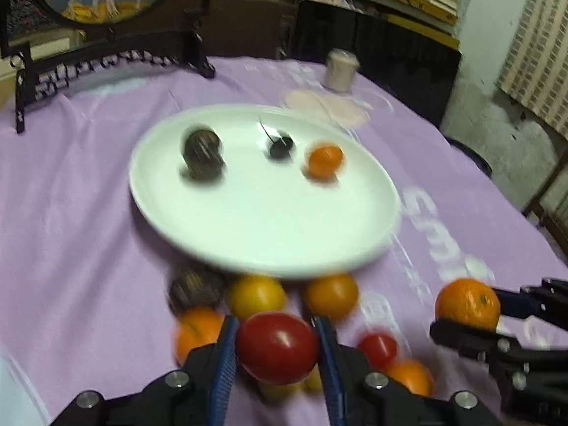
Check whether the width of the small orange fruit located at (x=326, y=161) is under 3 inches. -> Yes.
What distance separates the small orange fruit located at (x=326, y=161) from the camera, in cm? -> Approx. 30 centimetres.
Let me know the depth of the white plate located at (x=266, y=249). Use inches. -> Approx. 9 inches.
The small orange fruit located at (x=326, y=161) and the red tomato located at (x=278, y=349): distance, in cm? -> Approx. 24 centimetres.
